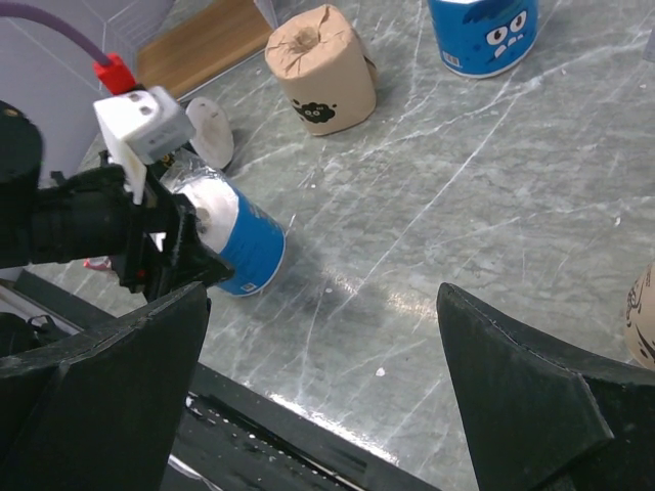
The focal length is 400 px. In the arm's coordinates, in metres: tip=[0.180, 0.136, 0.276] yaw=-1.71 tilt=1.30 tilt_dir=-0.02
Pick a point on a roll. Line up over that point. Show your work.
Roll: at (323, 69)
Spot straight below the gripper: (444, 365)
Gap right in the picture ≈ -0.083 m
Gap up in the picture ≈ 0.304 m
Picture right, in the arm's axes = (cos(yaw), sin(yaw)) = (cos(-1.71), sin(-1.71)) = (-0.139, -0.990)
Picture up, in the arm's axes = (-sin(yaw), cos(yaw)) = (0.990, -0.139)
Move = gap right × picture right + gap up × picture up = -0.083 × (-0.139, -0.990) + 0.304 × (0.990, -0.139) = (0.312, 0.040) m
Target = tip + move = (0.180, 0.136) + (0.312, 0.040) = (0.492, 0.176) m
Length of the move = √(0.312² + 0.040²) = 0.315 m
Lined up to begin with (within 0.02 m)? 0.315 ≥ 0.02, so no
